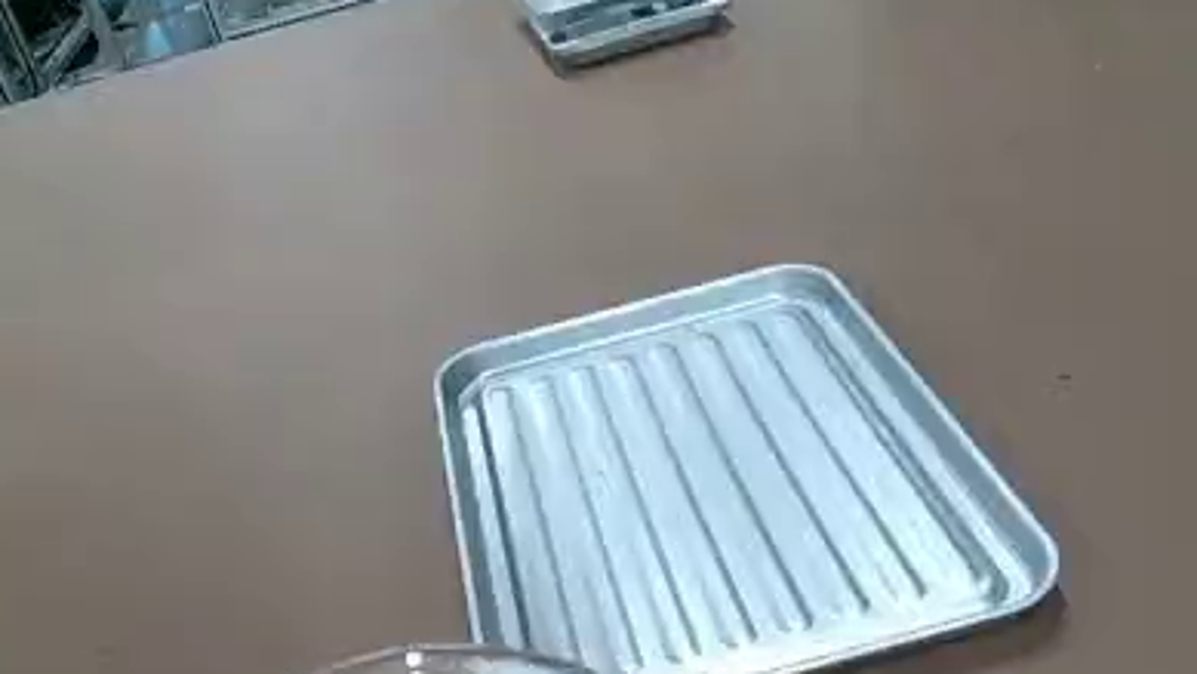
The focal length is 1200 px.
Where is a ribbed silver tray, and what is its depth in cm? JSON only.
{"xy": [718, 493], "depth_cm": 46.8}
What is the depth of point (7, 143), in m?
1.140
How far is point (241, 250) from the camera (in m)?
0.791
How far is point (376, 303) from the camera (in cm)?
68.3
